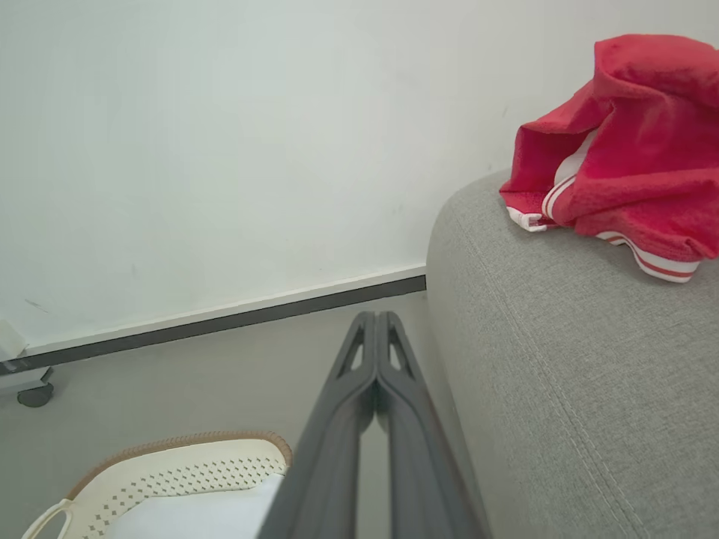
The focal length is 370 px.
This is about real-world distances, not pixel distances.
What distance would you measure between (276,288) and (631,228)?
0.701 metres

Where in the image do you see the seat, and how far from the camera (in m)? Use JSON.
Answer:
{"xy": [614, 360], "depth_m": 0.199}

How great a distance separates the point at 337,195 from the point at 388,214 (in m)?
0.106

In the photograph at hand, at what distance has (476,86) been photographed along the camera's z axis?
2.008 ft

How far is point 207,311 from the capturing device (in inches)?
33.20

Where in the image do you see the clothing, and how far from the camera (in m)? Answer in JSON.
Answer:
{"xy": [674, 150], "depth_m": 0.224}

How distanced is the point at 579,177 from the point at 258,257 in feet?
2.106

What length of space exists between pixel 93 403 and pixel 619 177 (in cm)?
98.2

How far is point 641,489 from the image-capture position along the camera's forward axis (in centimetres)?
15.3

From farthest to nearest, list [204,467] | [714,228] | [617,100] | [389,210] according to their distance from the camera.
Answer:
[389,210]
[204,467]
[617,100]
[714,228]

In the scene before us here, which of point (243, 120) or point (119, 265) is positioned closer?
point (243, 120)

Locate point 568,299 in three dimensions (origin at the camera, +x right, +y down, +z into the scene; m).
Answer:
(0.146, 0.020, 0.246)

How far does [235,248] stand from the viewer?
2.511 ft

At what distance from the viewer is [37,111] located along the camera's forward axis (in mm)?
622

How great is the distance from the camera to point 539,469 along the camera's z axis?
201 mm

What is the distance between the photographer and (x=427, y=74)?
602 millimetres

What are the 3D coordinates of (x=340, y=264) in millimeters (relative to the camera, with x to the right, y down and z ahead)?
(-43, -10, 791)

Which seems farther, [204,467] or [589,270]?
[204,467]

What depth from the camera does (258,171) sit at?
2.245ft
